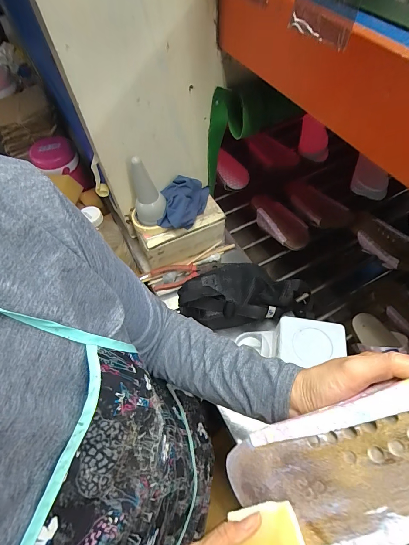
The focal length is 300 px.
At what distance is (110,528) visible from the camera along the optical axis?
0.205 m

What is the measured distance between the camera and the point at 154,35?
1.456 ft

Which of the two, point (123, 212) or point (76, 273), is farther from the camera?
point (123, 212)

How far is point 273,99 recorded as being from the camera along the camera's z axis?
0.582m

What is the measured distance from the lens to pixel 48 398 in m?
0.188

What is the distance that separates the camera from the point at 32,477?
0.181 m

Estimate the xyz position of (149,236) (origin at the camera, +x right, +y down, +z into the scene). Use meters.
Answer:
(-0.119, -0.078, 0.652)

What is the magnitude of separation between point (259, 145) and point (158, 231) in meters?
0.559

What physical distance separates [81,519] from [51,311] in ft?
0.453

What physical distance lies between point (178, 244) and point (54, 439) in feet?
1.683

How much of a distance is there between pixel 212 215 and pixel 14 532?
602 mm

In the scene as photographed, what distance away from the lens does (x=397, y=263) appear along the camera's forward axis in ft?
2.385

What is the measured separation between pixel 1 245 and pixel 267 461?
0.245m

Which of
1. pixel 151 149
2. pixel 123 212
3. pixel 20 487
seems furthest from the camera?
pixel 123 212

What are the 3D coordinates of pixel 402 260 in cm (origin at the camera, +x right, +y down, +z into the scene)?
(48.9, -3.1, 73.7)

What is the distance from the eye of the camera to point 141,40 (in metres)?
0.441

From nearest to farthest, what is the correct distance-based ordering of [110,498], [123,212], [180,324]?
1. [110,498]
2. [180,324]
3. [123,212]

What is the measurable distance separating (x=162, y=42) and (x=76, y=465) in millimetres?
544

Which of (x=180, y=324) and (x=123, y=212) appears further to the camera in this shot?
(x=123, y=212)

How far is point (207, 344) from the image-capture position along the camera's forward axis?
334 mm

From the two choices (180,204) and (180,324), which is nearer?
(180,324)

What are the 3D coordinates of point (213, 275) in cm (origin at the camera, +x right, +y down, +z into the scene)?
(1.8, 0.7, 63.7)

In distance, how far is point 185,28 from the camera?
44.7 centimetres
